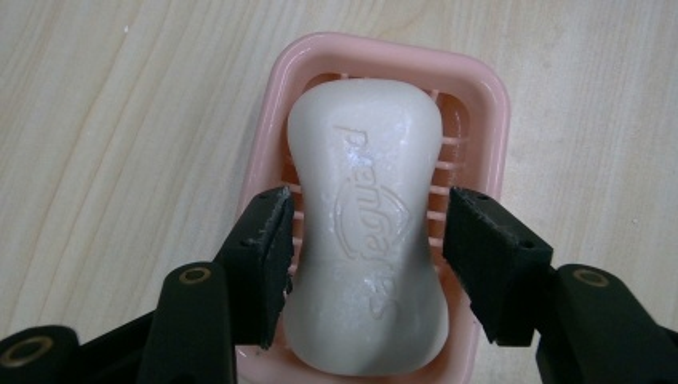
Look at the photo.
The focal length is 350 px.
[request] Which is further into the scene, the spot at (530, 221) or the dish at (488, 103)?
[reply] spot at (530, 221)
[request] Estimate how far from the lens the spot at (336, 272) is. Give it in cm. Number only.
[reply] 8.5
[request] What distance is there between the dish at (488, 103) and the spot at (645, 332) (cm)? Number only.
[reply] 8.7
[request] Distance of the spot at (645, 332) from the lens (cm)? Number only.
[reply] 5.2
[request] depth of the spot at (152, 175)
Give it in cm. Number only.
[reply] 15.4
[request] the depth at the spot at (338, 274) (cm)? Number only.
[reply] 8.4
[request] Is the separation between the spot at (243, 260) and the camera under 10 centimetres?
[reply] yes
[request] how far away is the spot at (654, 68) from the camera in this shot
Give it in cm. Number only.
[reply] 15.2
